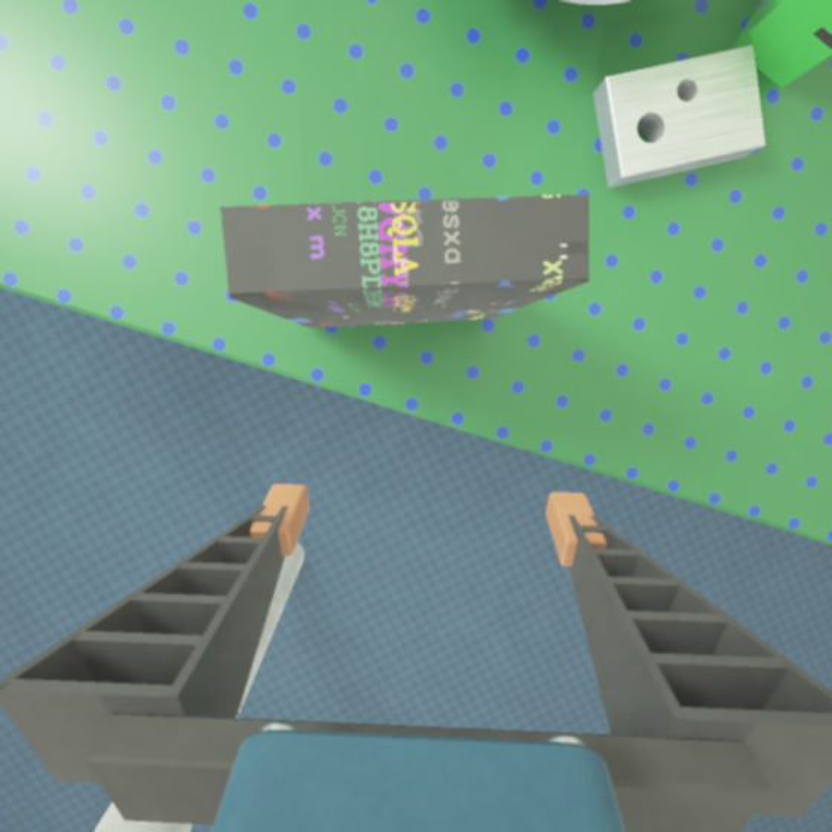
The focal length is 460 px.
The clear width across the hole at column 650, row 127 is 12 millimeters.
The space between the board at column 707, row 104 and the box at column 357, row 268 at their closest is 65 millimeters.
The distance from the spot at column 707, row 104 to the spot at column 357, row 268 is 188 millimeters.
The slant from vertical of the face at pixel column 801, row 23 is 0°.
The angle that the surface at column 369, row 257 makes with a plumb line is 90°.
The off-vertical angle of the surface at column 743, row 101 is 90°.
